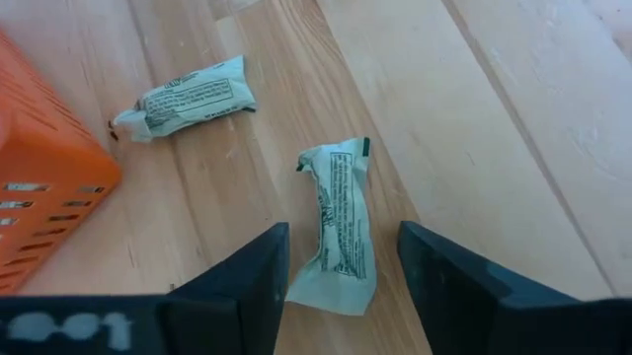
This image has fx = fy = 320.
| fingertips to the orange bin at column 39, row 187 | 9.6 centimeters. |
